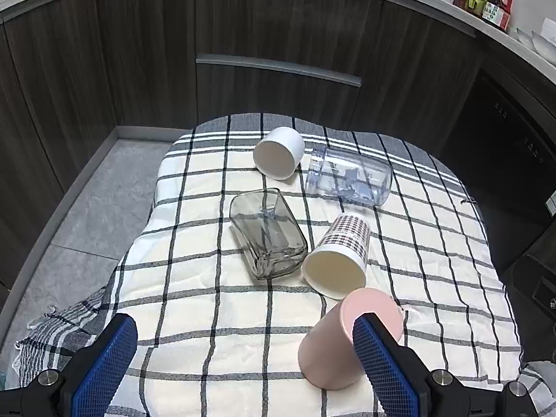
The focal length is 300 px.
Q1. Suppose the white cup @ column 279, row 152 were placed in the pink cup @ column 330, row 365's spot. Would it appear larger in the camera image than it does now?
A1. yes

Q2. When rendering a z-buffer whose values increase with distance from the camera, which has the smaller value, the white cup @ column 279, row 152 or the pink cup @ column 330, row 365?
A2. the pink cup

